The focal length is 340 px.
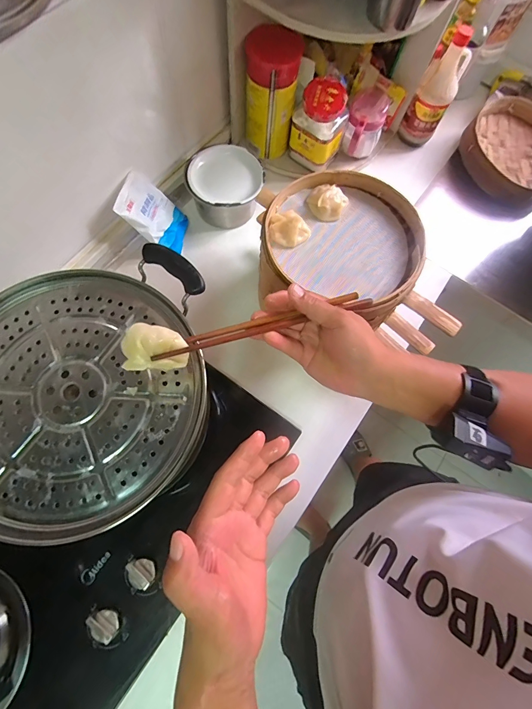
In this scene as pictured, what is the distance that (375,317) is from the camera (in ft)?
1.723

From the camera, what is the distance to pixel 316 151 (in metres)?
0.722

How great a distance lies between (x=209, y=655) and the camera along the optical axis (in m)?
0.211

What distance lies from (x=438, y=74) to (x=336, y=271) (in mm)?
504

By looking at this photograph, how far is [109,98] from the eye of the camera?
0.581 m

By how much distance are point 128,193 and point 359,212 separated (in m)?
0.407

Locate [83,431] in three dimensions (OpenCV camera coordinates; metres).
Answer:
(-0.195, 0.082, 0.366)

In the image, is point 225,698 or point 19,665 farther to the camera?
point 19,665

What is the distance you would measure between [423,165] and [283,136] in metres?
0.382

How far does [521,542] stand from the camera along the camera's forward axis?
24.6cm

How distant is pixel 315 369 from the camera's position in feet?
1.283

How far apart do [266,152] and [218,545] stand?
0.777m

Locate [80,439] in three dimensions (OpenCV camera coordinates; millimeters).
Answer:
(-197, 90, 363)

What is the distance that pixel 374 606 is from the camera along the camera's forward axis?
288 millimetres

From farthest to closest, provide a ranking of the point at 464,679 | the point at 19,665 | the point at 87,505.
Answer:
the point at 19,665
the point at 87,505
the point at 464,679

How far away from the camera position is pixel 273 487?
31.0 centimetres

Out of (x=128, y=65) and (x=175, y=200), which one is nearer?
(x=128, y=65)

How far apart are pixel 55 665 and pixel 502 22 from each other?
1520 millimetres

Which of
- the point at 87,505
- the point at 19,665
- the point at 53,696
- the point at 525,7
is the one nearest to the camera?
the point at 87,505

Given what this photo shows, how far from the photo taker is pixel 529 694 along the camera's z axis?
0.602ft

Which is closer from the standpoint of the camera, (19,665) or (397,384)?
(397,384)

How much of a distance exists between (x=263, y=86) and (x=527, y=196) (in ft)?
2.031

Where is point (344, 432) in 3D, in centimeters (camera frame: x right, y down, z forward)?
(14.1, 14.0, 61.1)
